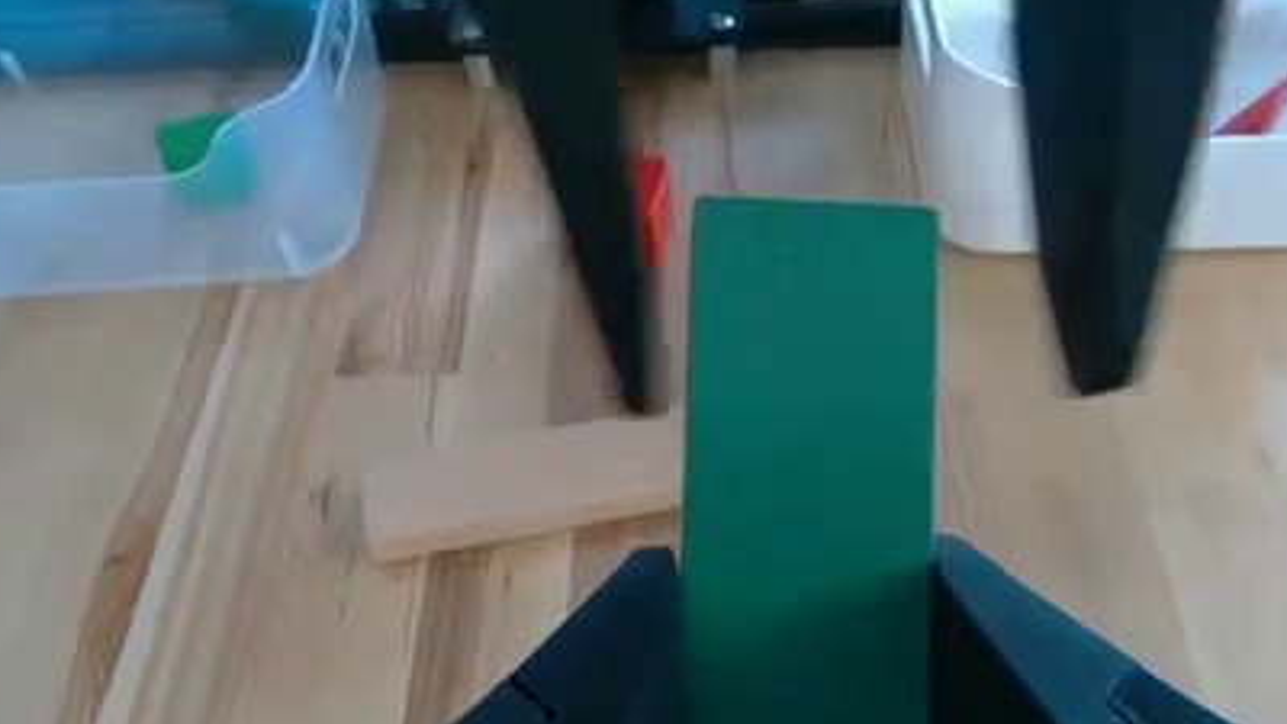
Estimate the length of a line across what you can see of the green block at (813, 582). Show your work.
Physical size ≈ 2.2 cm
Edge pixels: (687, 579), (928, 585)
Size in the image = √((928 - 687)² + (585 - 579)²) = 241 px
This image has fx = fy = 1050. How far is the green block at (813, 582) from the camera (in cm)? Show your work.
Distance = focal length · physical size / size in the image = 1050 · 2.2 / 241 = 9.6 cm
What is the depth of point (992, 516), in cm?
32.7
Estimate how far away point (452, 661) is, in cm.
30.3
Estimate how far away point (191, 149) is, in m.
0.403
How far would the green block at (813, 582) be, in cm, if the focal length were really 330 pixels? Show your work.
Distance = focal length · physical size / size in the image = 330 · 2.2 / 241 = 3.0 cm
